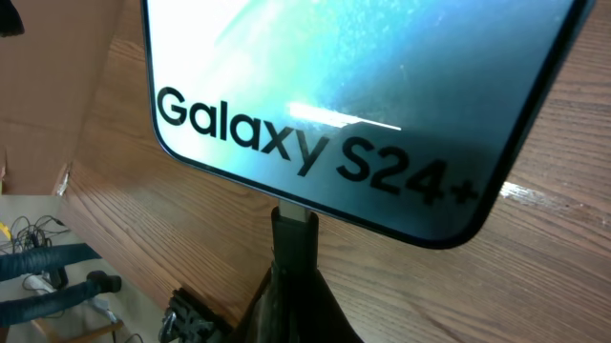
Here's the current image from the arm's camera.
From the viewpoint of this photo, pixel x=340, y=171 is 0.062 metres away.
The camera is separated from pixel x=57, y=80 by 0.615 metres.
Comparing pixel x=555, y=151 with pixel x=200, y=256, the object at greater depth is pixel x=200, y=256.
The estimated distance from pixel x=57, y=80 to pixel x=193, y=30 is 0.739 metres.
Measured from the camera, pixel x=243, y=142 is 0.068 metres away.
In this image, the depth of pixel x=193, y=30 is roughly 0.063 metres.
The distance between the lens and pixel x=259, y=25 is 0.058 metres.
